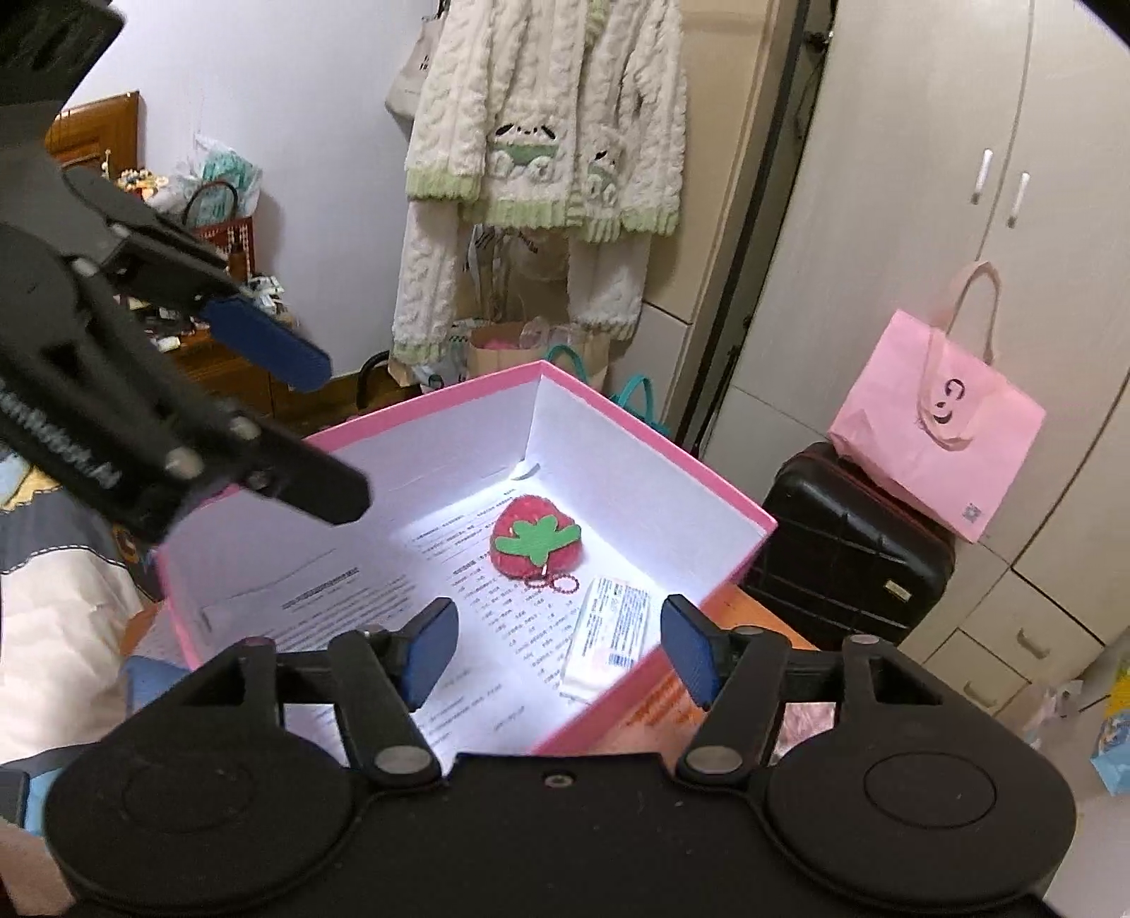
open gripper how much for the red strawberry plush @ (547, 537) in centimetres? 6.0 centimetres.
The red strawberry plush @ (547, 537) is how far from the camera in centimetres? 35.4 centimetres.
